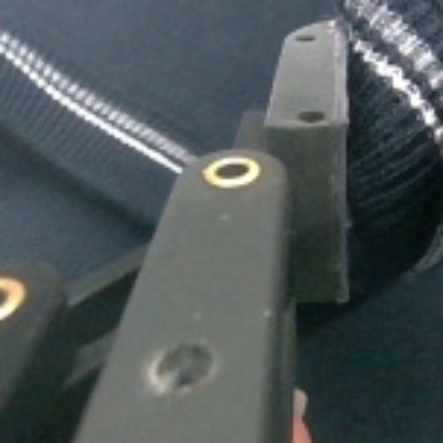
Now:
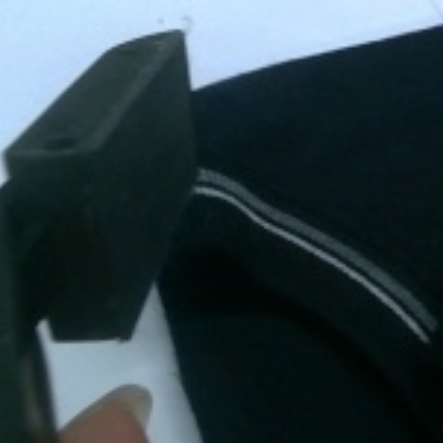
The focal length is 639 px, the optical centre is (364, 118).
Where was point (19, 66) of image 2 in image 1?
out of view
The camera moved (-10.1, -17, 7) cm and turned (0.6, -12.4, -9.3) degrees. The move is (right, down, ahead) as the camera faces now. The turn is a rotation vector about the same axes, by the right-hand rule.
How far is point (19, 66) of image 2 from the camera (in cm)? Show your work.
Match in image 1: out of view, so can't triangulate
Depth by eye ≈ 22.4 cm
